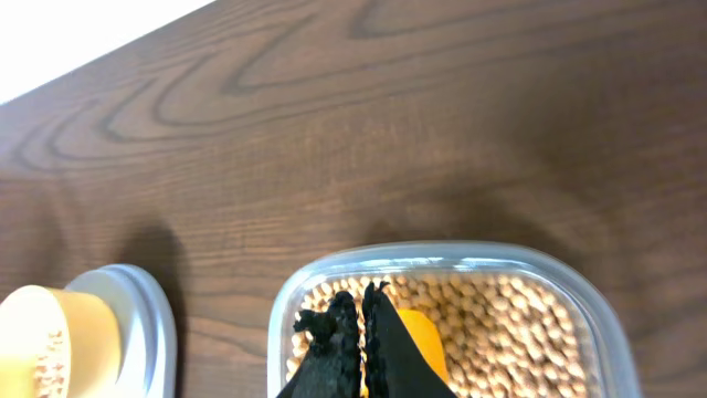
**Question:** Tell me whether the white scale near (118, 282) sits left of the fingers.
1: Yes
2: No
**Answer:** 1

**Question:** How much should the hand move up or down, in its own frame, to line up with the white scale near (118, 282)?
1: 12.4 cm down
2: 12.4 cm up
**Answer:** 1

